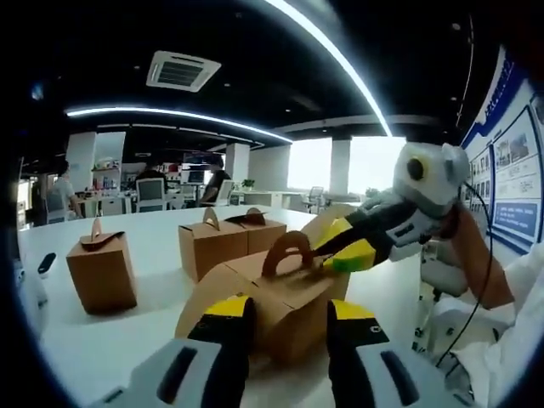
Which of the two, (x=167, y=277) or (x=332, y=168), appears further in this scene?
(x=332, y=168)

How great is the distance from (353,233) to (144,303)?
28.4 cm

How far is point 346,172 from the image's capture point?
14.368ft

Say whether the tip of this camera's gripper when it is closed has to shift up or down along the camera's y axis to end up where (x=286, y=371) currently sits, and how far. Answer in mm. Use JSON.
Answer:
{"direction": "down", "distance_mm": 90}

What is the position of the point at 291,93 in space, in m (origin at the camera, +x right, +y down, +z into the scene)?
(0.129, -2.266, 2.680)

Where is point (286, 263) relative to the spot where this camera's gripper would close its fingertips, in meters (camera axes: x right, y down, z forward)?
(0.004, -0.007, 0.042)

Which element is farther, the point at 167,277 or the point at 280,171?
the point at 280,171

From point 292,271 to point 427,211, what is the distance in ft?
0.48

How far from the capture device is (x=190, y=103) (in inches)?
102.52

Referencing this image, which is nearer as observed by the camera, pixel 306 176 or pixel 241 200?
pixel 241 200

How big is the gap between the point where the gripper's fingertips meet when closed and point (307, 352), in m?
0.09

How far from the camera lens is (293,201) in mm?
4712

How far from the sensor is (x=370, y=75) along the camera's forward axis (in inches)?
68.95

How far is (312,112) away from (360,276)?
13.262 feet

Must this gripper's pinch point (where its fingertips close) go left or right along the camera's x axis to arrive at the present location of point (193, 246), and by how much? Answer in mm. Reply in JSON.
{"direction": "left", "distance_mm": 128}

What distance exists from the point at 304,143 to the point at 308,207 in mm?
2013

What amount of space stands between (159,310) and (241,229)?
0.19m

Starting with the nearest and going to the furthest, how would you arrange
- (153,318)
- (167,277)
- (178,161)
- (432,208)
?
1. (432,208)
2. (153,318)
3. (167,277)
4. (178,161)

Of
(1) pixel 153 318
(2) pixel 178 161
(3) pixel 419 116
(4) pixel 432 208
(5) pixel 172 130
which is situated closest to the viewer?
(4) pixel 432 208

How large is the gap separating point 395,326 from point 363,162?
459.8 centimetres

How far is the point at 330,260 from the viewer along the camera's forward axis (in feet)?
0.51

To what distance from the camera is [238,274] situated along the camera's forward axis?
0.454 feet

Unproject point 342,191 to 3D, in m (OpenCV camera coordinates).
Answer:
(1.487, -0.693, 4.477)

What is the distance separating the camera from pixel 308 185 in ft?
16.68

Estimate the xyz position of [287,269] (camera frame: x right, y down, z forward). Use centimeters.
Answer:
(0.3, 4.6, 15.8)

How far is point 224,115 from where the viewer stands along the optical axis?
343.8cm

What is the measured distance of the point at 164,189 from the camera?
2.15 metres
